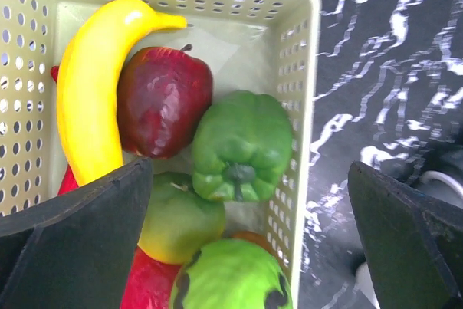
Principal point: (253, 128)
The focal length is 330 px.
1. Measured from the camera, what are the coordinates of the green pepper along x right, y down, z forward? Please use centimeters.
(-0.7, 0.6, 21.7)
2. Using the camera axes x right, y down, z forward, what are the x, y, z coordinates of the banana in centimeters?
(-9.1, -7.7, 23.4)
